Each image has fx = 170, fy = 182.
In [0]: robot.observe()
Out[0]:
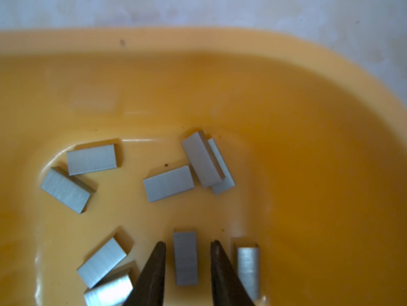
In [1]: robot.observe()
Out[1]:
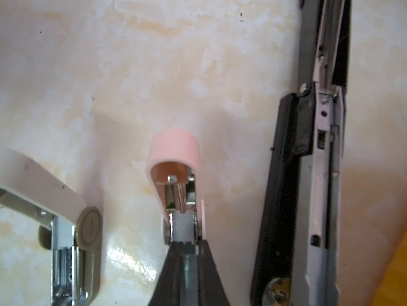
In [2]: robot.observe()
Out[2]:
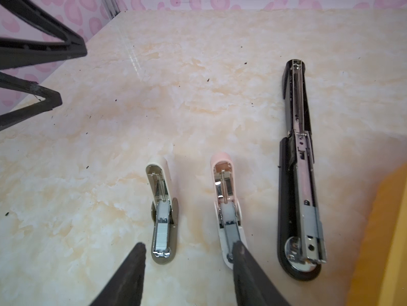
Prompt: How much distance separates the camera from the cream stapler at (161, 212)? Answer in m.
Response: 0.196

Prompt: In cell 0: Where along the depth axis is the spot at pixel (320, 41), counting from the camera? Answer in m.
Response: 0.109

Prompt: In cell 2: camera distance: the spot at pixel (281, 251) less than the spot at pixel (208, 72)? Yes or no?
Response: Yes.

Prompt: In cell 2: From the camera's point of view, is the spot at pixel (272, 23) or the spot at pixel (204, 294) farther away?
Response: spot at pixel (272, 23)

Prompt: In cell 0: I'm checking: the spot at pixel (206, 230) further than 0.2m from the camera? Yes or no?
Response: No.

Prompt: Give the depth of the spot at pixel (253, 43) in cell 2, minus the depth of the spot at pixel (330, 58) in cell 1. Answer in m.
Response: 0.262

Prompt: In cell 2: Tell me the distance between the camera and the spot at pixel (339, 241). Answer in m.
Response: 0.187

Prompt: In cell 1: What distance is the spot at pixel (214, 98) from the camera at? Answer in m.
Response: 0.140

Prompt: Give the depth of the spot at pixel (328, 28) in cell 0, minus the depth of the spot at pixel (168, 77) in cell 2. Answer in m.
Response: -0.244

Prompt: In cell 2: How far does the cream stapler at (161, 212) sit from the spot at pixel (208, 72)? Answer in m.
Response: 0.270

